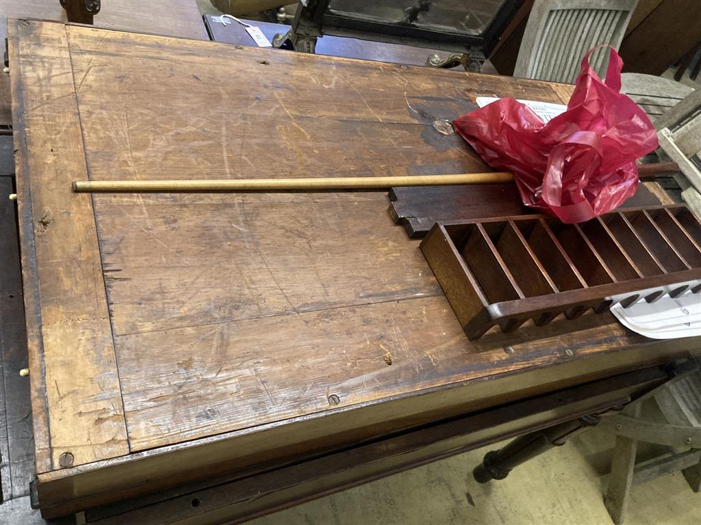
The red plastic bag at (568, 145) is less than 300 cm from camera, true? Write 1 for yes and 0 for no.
1

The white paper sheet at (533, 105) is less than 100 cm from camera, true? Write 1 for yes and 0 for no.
0

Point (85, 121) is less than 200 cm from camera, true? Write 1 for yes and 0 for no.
1

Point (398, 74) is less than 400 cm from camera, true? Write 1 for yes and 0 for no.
1

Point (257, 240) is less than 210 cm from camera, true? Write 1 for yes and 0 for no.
1

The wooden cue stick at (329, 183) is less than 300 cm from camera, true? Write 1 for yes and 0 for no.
1

